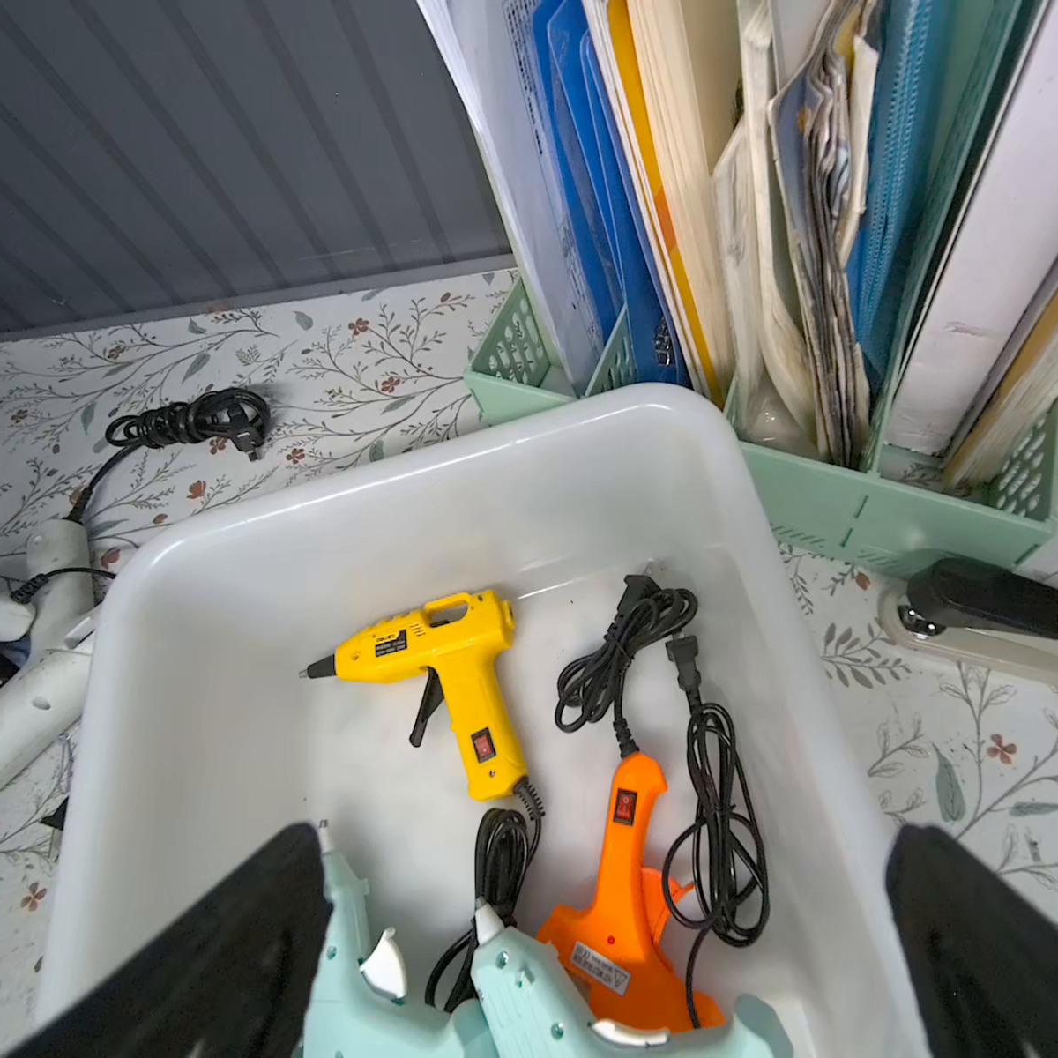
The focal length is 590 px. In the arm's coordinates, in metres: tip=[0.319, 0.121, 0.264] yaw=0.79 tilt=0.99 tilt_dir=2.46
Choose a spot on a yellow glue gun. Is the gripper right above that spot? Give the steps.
Yellow glue gun: pixel (446, 641)
Where the gripper would land: (687, 875)
Error right in the image ≈ -0.135 m
Error up in the image ≈ 0.110 m
Image right, in the arm's axes = (cos(yaw), sin(yaw)) = (cos(0.79), sin(0.79)) = (0.704, 0.710)
Image up, in the arm's axes = (-sin(yaw), cos(yaw)) = (-0.710, 0.704)
Move = error right × image right + error up × image up = -0.135 × (0.704, 0.710) + 0.110 × (-0.710, 0.704) = (-0.173, -0.018) m
New position = tip + move = (0.319, 0.121) + (-0.173, -0.018) = (0.146, 0.103) m
Distance to move = √((-0.173)² + (-0.018)²) = 0.174 m
Lined up (within 0.02 m)? 0.174 ≥ 0.02, so no
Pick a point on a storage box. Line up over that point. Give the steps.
Storage box: pixel (534, 509)
Where the gripper would land: (687, 875)
Error right in the image ≈ -0.074 m
Error up in the image ≈ 0.166 m
Image right, in the arm's axes = (cos(yaw), sin(yaw)) = (cos(0.79), sin(0.79)) = (0.704, 0.710)
Image up, in the arm's axes = (-sin(yaw), cos(yaw)) = (-0.710, 0.704)
Move = error right × image right + error up × image up = -0.074 × (0.704, 0.710) + 0.166 × (-0.710, 0.704) = (-0.170, 0.064) m
New position = tip + move = (0.319, 0.121) + (-0.170, 0.064) = (0.149, 0.185) m
Distance to move = √((-0.170)² + 0.064²) = 0.182 m
Already lined up (within 0.02 m)? 0.182 ≥ 0.02, so no
